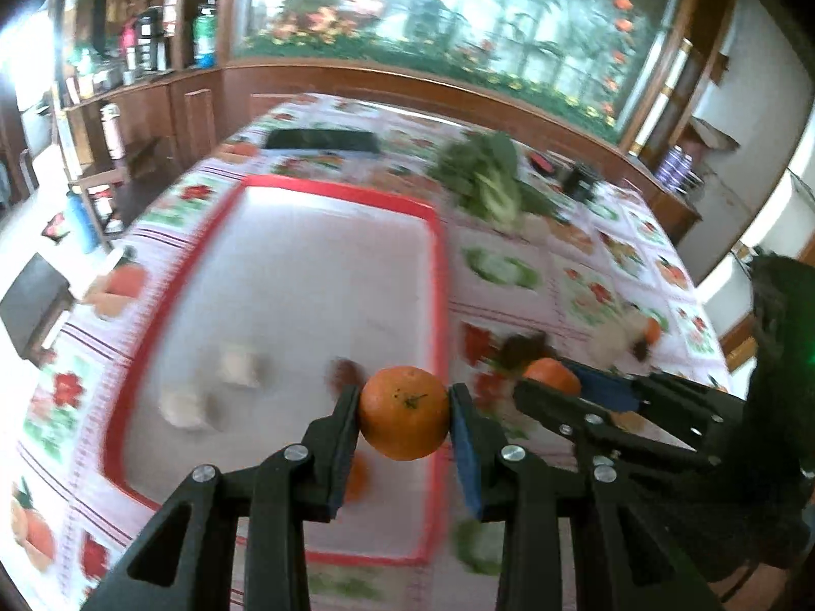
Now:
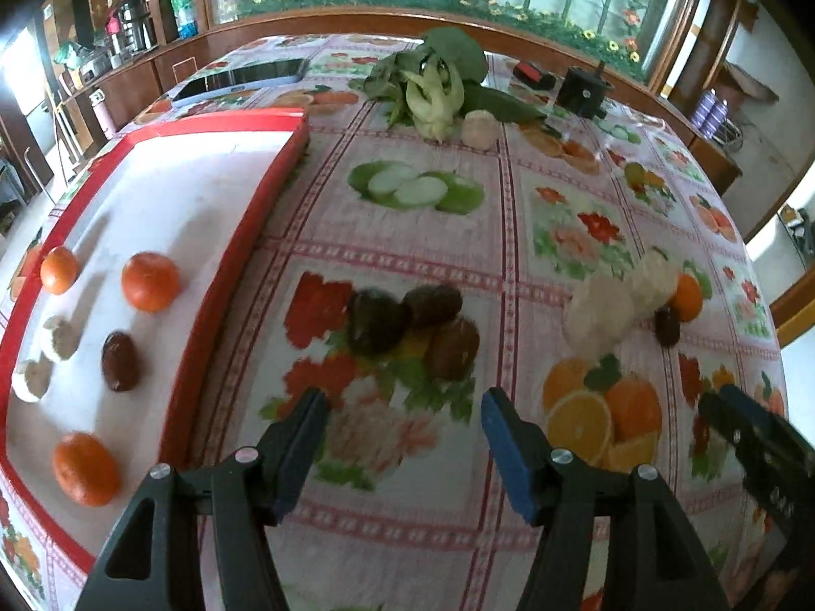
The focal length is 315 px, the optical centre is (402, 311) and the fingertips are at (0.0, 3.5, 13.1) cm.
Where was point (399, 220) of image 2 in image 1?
[500, 291]
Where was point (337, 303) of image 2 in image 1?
[484, 341]
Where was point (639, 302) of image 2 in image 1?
[625, 337]
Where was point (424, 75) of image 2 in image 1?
[494, 181]
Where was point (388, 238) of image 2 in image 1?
[497, 302]
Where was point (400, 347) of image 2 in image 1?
[520, 365]
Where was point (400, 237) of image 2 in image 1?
[503, 302]
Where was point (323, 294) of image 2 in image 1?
[475, 336]
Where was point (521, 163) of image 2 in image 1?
[553, 250]
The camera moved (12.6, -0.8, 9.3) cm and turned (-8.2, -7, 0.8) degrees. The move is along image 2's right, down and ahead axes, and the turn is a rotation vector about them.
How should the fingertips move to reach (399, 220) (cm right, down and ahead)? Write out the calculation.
In image 1: (500, 291)
Lens distortion: small
Corrected for the turn = (500, 291) rotated by (8.2, 7, -0.8) degrees = (546, 241)
Parallax in x = 546 - 399 = 147 px
Pixels from centre = 546 - 402 = 144 px
Depth = (focal length * move right - pixels from centre * move ahead) / parallax = (315 * 12.6 - 144 * 9.3) / 147 = (3969 - 1339.2) / 147 = 2629.8 / 147 = 17.9 cm
Right of the camera = (x - centre x) * depth / focal length = (399 - 402) * 17.9 / 315 = -0.2 cm
Down from the camera = (y - centre y) * depth / focal length = (220 - 311) * 17.9 / 315 = -5.2 cm
Offset = (right, down, depth) - fingertips = (-0.2, -5.2, 17.9) - (0.0, 3.5, 13.1) = (-0.2, -8.7, 4.8) cm
Between the fingers? no
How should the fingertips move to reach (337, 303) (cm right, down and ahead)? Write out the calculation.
In image 1: (484, 341)
Lens distortion: small
Corrected for the turn = (484, 341) rotated by (8.2, 7, -0.8) degrees = (526, 295)
Parallax in x = 526 - 337 = 189 px
Pixels from centre = 526 - 402 = 124 px
Depth = (focal length * move right - pixels from centre * move ahead) / parallax = (315 * 12.6 - 124 * 9.3) / 189 = (3969 - 1153.2) / 189 = 2815.8 / 189 = 14.9 cm
Right of the camera = (x - centre x) * depth / focal length = (337 - 402) * 14.9 / 315 = -3.1 cm
Down from the camera = (y - centre y) * depth / focal length = (303 - 311) * 14.9 / 315 = -0.4 cm
Offset = (right, down, depth) - fingertips = (-3.1, -0.4, 14.9) - (0.0, 3.5, 13.1) = (-3.1, -3.9, 1.8) cm
Between the fingers? no
